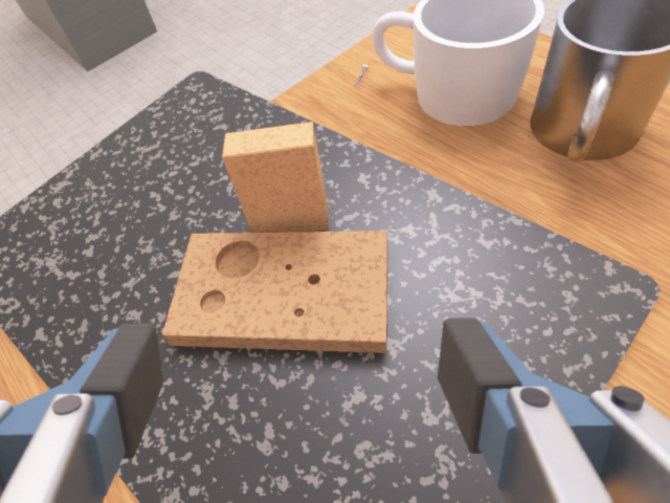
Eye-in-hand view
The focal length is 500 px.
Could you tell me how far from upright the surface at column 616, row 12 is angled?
0°.
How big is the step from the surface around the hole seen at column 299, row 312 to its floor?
0.4cm.
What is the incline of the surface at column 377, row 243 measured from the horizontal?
0°.
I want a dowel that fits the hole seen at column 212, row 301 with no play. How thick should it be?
1.6cm.
